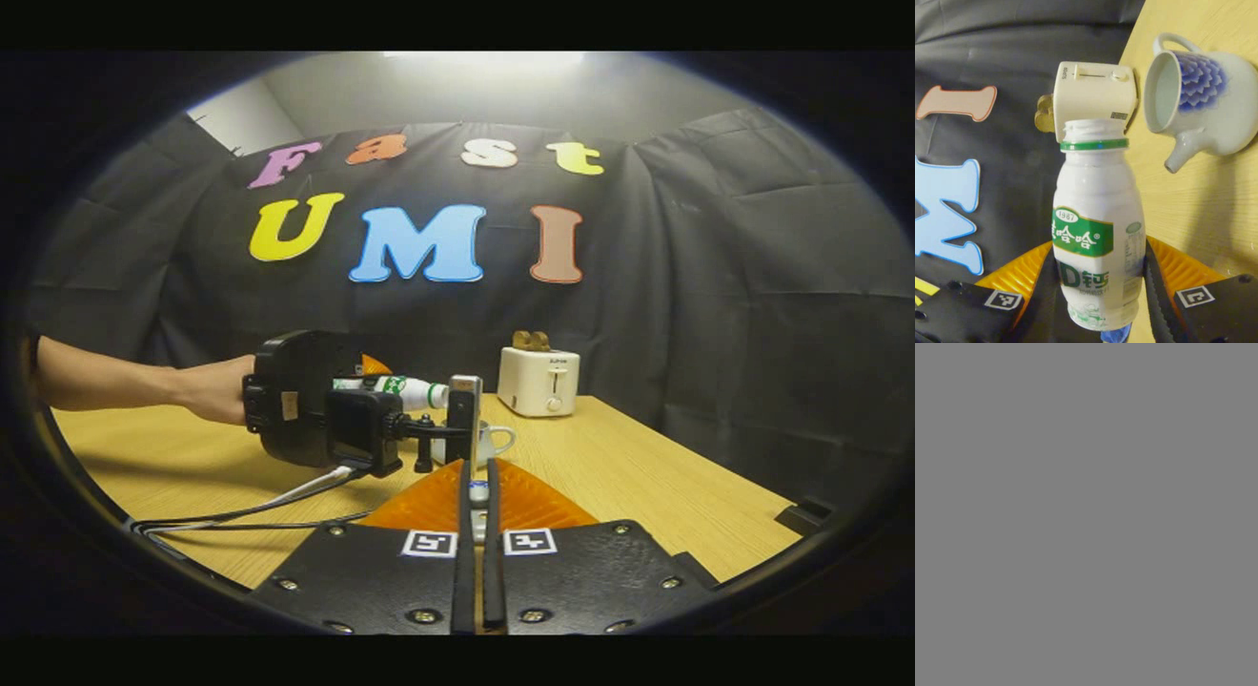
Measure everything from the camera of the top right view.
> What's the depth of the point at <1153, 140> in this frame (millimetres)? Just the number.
324
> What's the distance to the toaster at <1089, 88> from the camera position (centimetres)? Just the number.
36.9
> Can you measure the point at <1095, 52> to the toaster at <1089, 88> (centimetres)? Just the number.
40.4
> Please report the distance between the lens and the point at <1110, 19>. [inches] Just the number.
22.0
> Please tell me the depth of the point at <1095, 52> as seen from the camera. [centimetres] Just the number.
63.2
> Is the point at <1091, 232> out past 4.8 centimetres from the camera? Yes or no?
yes
